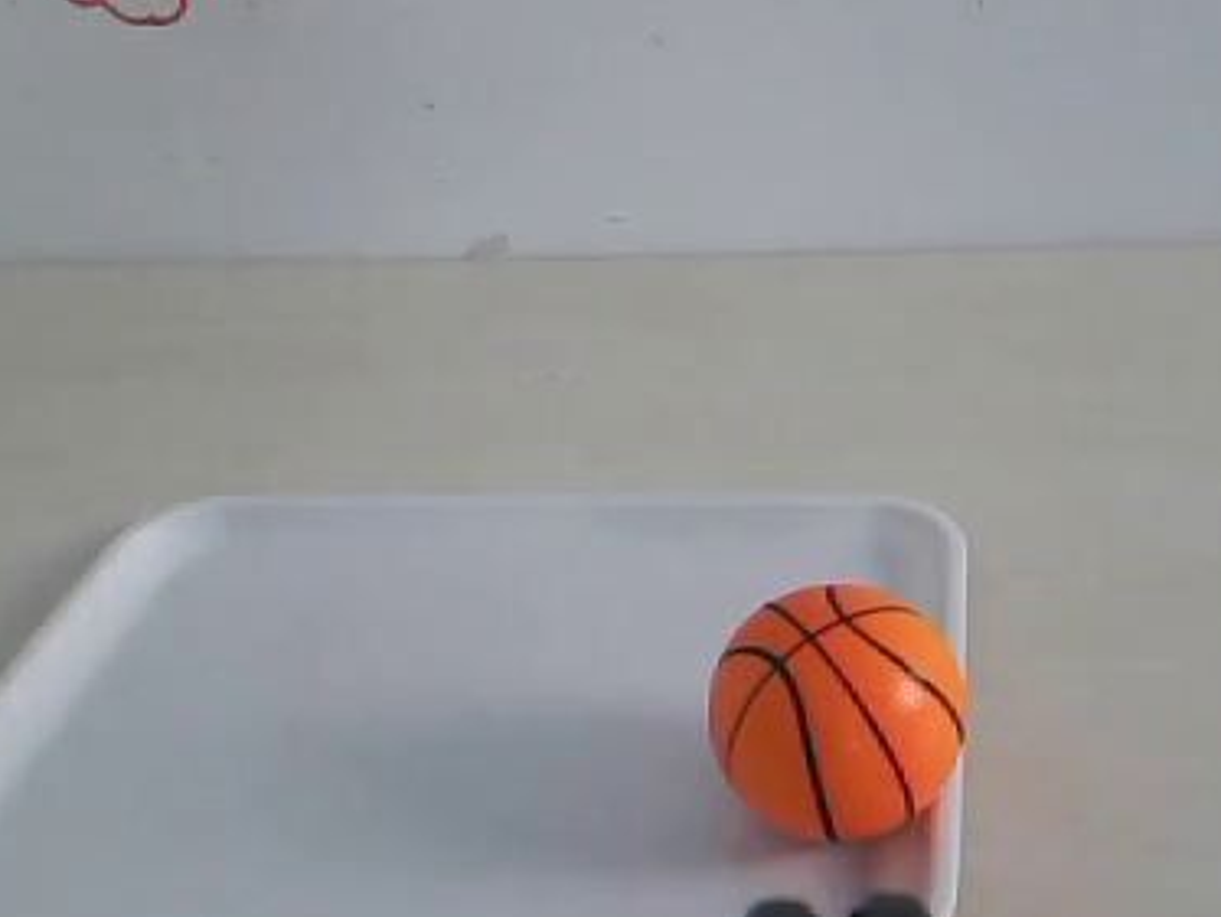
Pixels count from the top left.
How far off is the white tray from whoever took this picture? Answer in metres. around 0.438 metres
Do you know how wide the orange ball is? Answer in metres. around 0.058 metres
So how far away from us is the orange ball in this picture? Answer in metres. around 0.349 metres
